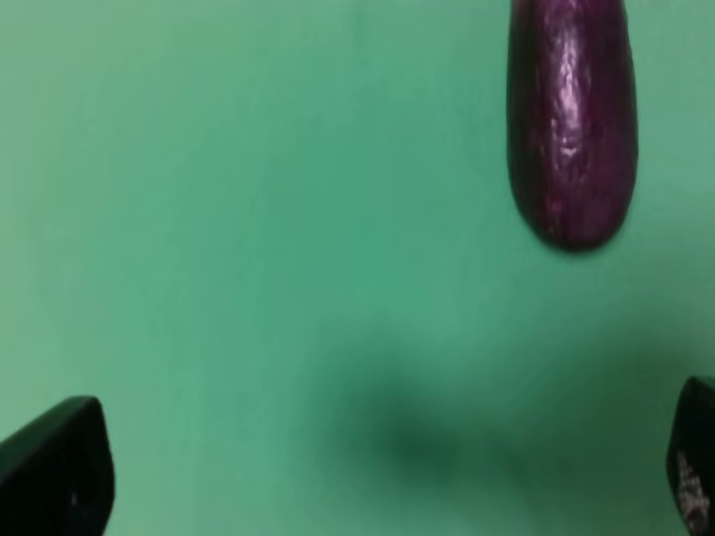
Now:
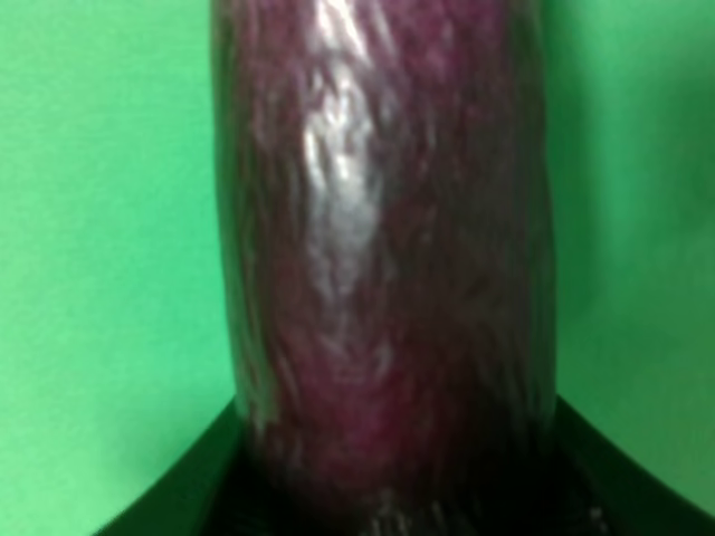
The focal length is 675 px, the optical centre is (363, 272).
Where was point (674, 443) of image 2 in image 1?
[693, 277]
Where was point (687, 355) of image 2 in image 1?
[697, 224]
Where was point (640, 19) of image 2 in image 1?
[668, 60]
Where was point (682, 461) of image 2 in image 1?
[698, 288]
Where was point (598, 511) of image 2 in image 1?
on the gripper
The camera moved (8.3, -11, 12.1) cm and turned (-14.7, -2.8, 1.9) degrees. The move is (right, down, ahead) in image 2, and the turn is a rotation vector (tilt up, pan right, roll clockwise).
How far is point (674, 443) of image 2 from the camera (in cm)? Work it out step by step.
In image 1: (693, 277)
Lens distortion: small
Corrected for the turn = (693, 277) rotated by (14.7, 2.8, -1.9) degrees = (744, 86)
Parallax in y = 86 - 443 = -357 px
Pixels from centre = 86 - 272 = -186 px
Depth = (focal length · move down - pixels from centre · move ahead) / parallax = (675 · (-11) - (-186) · 12.1) / (-357) = (-7425 - (-2250.6)) / (-357) = -5174.4 / (-357) = 14.5 cm
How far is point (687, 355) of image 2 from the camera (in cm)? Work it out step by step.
In image 1: (697, 224)
Lens distortion: small
Corrected for the turn = (697, 224) rotated by (14.7, 2.8, -1.9) degrees = (755, 26)
Parallax in y = 26 - 355 = -329 px
Pixels from centre = 26 - 272 = -246 px
Depth = (focal length · move down - pixels from centre · move ahead) / parallax = (675 · (-11) - (-246) · 12.1) / (-329) = (-7425 - (-2976.6)) / (-329) = -4448.4 / (-329) = 13.5 cm
